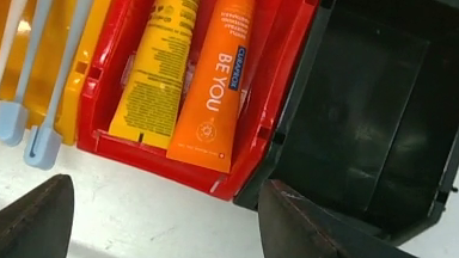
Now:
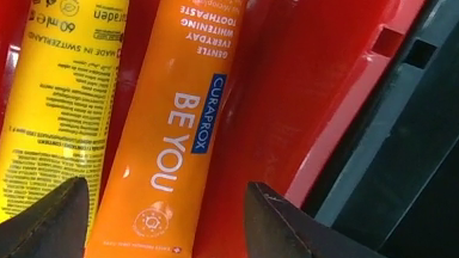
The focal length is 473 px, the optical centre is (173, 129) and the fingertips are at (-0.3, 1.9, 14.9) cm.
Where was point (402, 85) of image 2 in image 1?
[321, 17]
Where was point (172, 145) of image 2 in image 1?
[217, 82]
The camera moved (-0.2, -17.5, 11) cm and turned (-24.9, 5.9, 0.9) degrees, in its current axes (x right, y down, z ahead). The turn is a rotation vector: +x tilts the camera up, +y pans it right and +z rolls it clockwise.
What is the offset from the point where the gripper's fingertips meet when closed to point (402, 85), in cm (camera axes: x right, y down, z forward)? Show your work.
In image 1: (321, 17)
Lens distortion: small
With the camera's turn undone = (321, 17) rotated by (24.9, -5.9, -0.9) degrees = (292, -238)
Shift in y = -238 − 85 = -323 px
Pixels from centre = -238 − 129 = -367 px
Depth = (focal length × move down − pixels from centre × move ahead) / shift = (473 × (-17.5) − (-367) × 11) / (-323) = (-8277.5 − (-4037)) / (-323) = -4240.5 / (-323) = 13.1 cm
Right of the camera = (x − centre x) × depth / focal length = (402 − 173) × 13.1 / 473 = 6.3 cm
Down from the camera = (y − centre y) × depth / focal length = (85 − 129) × 13.1 / 473 = -1.2 cm
Offset = (right, down, depth) − fingertips = (6.3, -1.2, 13.1) − (-0.3, 1.9, 14.9) = (6.6, -3.1, -1.8) cm
Is that point where the fingertips would close? no
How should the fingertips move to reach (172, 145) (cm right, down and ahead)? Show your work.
In image 1: (217, 82)
Lens distortion: small
With the camera's turn undone = (217, 82) rotated by (24.9, -5.9, -0.9) degrees = (168, -150)
Shift in y = -150 − 145 = -295 px
Pixels from centre = -150 − 129 = -279 px
Depth = (focal length × move down − pixels from centre × move ahead) / shift = (473 × (-17.5) − (-279) × 11) / (-295) = (-8277.5 − (-3069)) / (-295) = -5208.5 / (-295) = 17.7 cm
Right of the camera = (x − centre x) × depth / focal length = (172 − 173) × 17.7 / 473 = 0.0 cm
Down from the camera = (y − centre y) × depth / focal length = (145 − 129) × 17.7 / 473 = 0.6 cm
Offset = (right, down, depth) − fingertips = (0.0, 0.6, 17.7) − (-0.3, 1.9, 14.9) = (0.3, -1.3, 2.8) cm
Is that point where the fingertips would close? no
